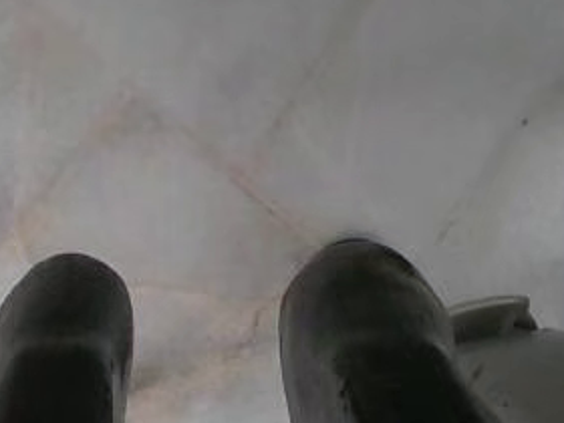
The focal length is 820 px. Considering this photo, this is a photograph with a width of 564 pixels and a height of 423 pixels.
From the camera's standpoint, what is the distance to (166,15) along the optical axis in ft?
2.020

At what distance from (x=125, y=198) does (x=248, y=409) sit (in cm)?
18.3

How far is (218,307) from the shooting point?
0.618 metres

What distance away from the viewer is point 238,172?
61.5 centimetres

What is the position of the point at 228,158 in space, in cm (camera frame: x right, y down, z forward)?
(-4.1, -3.9, 61.5)

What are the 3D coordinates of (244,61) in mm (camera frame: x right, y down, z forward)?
(-29, -108, 616)

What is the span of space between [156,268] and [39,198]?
104mm

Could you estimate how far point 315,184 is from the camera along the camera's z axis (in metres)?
0.615

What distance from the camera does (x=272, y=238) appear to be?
61.6 centimetres

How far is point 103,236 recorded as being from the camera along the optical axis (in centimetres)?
61.4

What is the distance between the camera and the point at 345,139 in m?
0.616

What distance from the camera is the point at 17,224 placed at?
613 mm

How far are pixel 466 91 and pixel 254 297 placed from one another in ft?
0.682

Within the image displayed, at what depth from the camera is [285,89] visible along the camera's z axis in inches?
24.23

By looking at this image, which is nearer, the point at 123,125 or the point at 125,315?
the point at 125,315

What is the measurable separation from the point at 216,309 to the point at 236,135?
5.05 inches

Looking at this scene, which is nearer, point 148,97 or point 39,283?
point 39,283

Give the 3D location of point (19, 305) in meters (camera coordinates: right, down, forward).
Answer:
(-0.031, 0.011, 0.095)

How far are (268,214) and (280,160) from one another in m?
0.040

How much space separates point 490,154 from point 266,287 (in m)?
0.182
